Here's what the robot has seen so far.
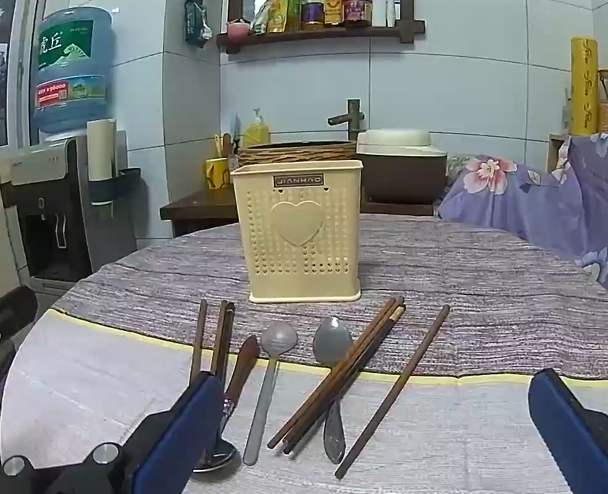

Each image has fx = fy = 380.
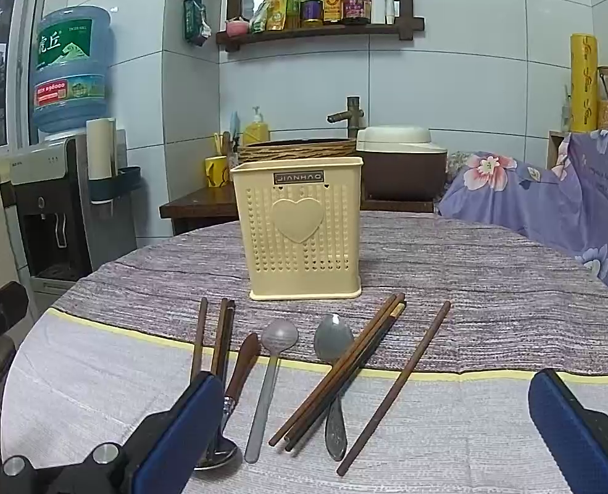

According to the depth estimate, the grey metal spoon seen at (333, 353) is 32.5 cm from the camera.
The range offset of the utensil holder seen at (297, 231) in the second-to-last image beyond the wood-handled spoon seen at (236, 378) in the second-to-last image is 11.2 cm.
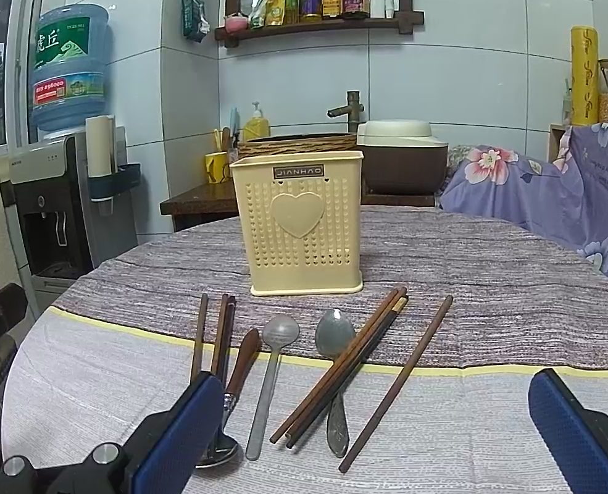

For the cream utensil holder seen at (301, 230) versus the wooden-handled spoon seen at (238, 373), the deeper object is the cream utensil holder.
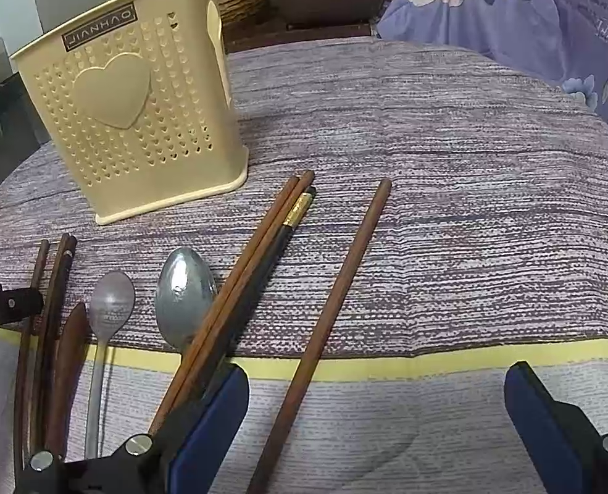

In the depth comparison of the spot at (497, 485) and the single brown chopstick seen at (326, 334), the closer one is the spot at (497, 485).
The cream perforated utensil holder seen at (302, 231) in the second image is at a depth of 41.9 cm.
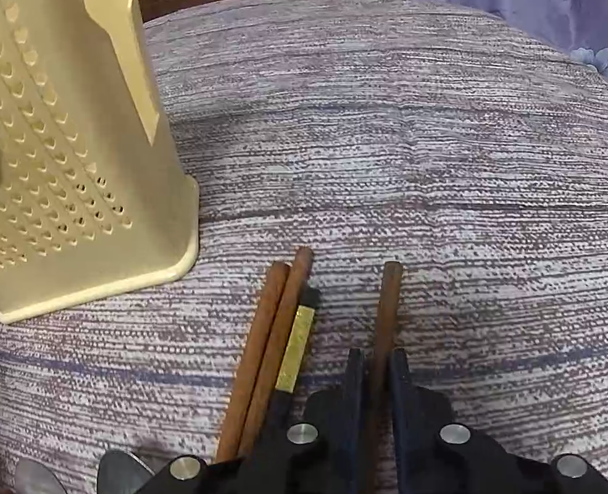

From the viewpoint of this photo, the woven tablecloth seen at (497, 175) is 17.0 cm away.
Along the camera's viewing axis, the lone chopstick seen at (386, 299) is 13.7 cm out.
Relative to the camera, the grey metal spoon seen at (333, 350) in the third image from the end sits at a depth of 32.1 cm.
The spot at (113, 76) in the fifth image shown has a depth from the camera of 9.6 cm.
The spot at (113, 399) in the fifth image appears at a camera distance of 13.0 cm.
